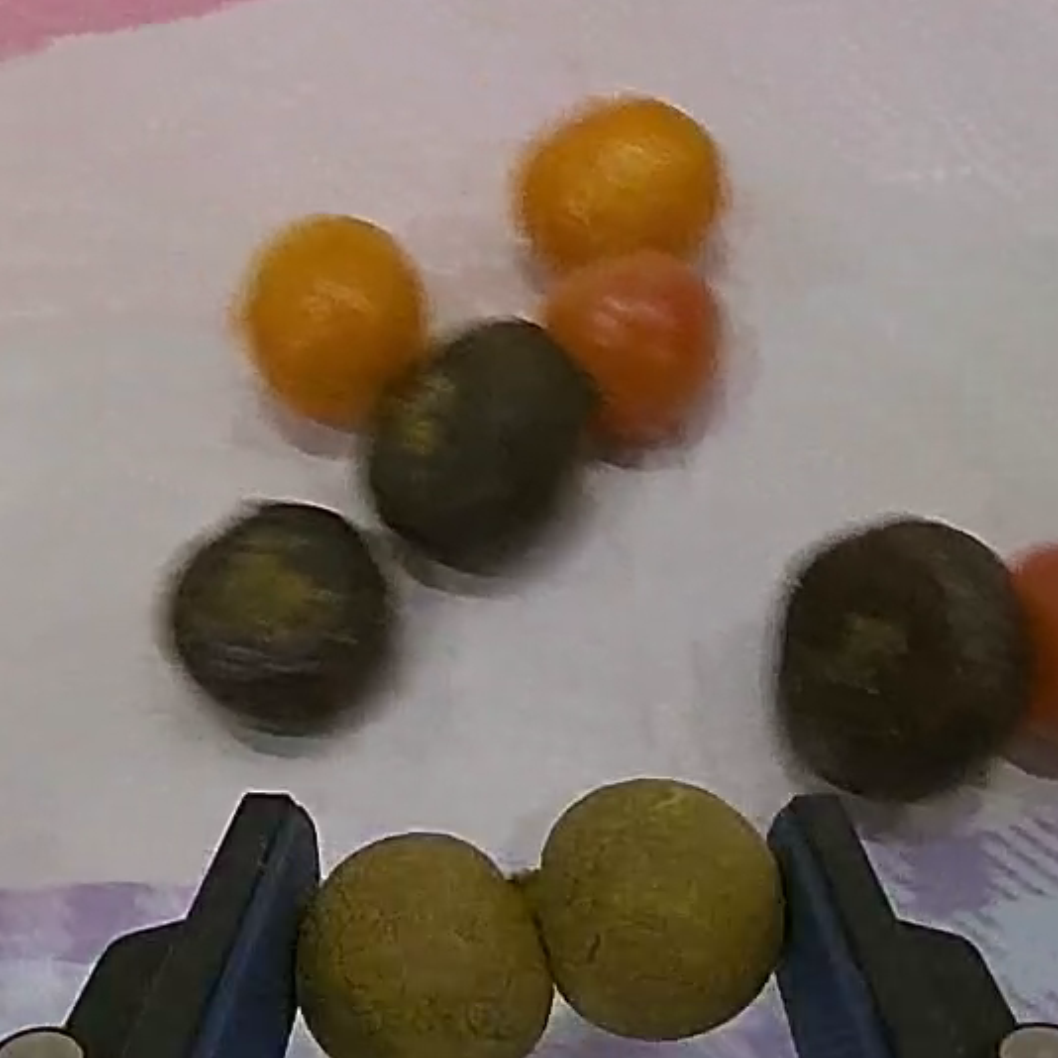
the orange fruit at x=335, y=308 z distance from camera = 20.3cm.
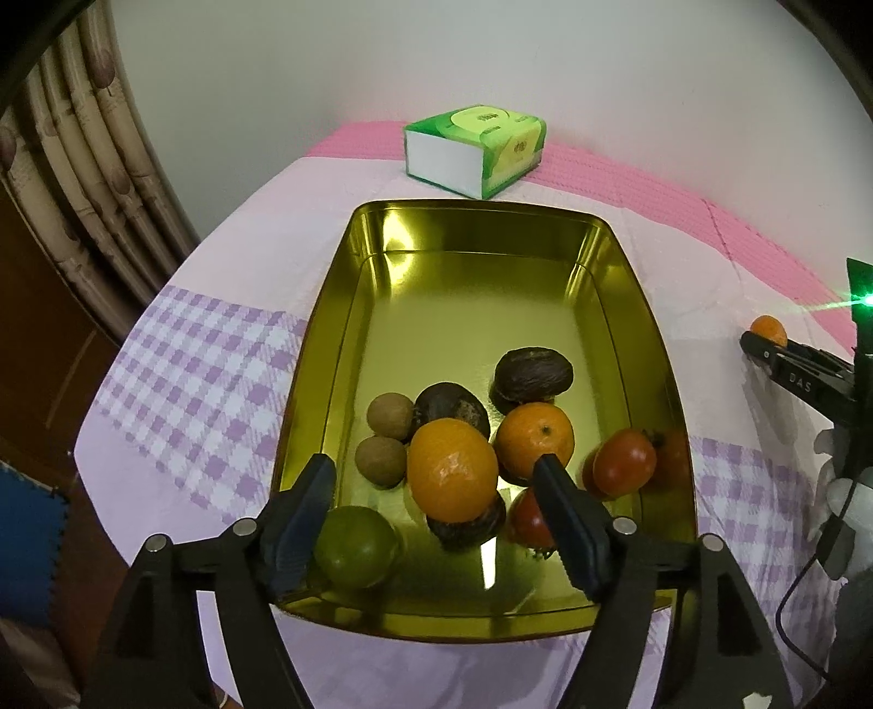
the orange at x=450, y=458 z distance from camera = 11.3cm.
